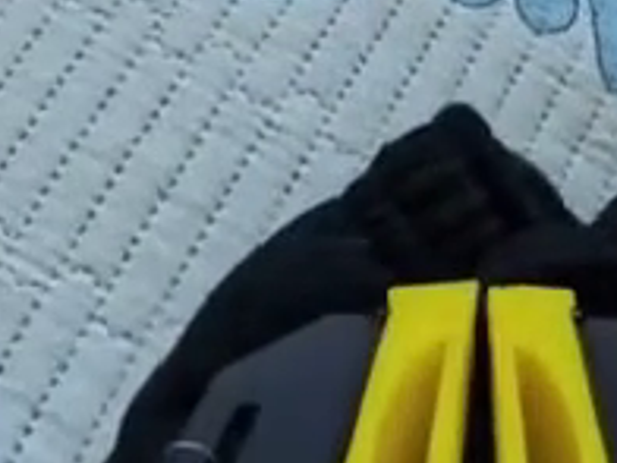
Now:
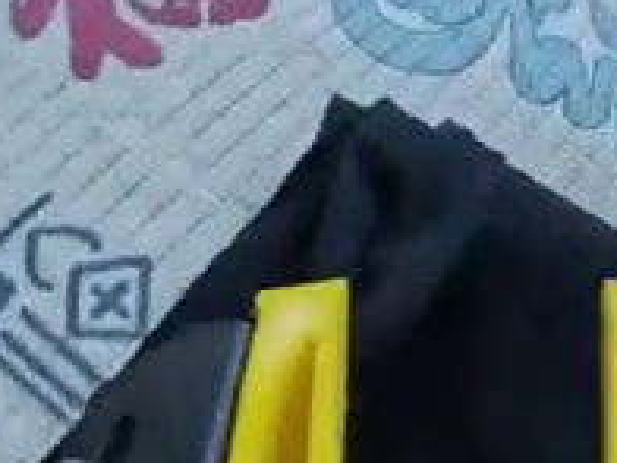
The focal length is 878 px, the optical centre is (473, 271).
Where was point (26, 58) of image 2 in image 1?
out of view
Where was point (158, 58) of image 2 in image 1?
out of view
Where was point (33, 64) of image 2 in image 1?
out of view
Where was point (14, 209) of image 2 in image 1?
out of view
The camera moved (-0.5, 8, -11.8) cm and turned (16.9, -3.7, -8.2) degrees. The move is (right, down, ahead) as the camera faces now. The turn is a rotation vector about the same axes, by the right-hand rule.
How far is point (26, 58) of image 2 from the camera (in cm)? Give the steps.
Same point in image 1: out of view, so can't triangulate
Estimated depth ≈ 34.5 cm
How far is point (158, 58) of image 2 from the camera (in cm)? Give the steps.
Same point in image 1: out of view, so can't triangulate
Estimated depth ≈ 36.5 cm
